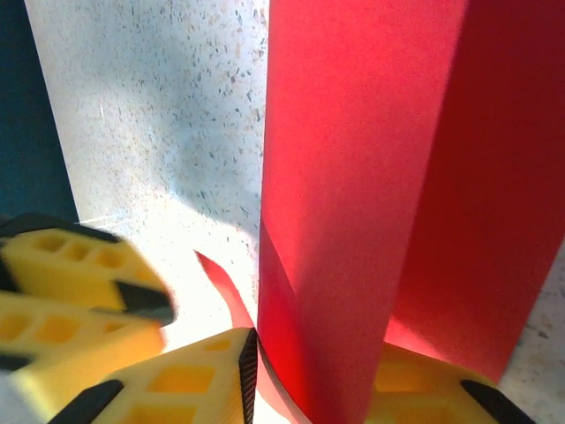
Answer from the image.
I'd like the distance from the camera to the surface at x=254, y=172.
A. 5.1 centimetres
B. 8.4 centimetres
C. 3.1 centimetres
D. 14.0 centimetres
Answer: D
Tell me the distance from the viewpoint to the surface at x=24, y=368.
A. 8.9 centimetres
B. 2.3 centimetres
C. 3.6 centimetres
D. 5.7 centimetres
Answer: A
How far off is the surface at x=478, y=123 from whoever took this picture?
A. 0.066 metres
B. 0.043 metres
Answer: A
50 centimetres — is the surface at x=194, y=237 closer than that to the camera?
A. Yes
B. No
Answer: A
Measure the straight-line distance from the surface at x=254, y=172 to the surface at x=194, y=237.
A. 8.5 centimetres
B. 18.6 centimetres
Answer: A
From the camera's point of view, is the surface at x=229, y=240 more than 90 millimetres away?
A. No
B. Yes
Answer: B
